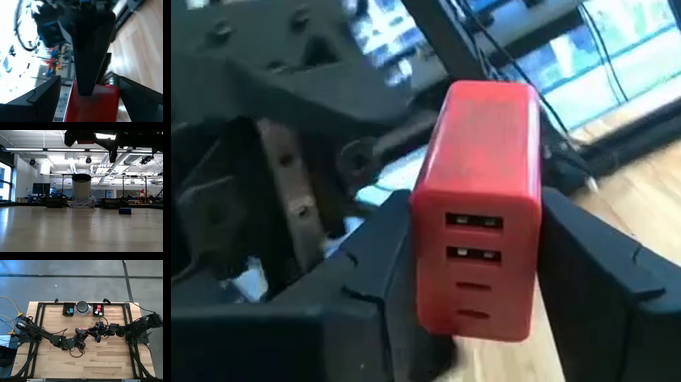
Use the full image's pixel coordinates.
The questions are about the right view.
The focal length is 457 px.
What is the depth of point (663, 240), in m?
0.40
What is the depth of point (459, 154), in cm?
9.8
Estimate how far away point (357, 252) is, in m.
0.07
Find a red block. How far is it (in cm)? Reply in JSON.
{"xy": [478, 171], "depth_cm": 9.3}
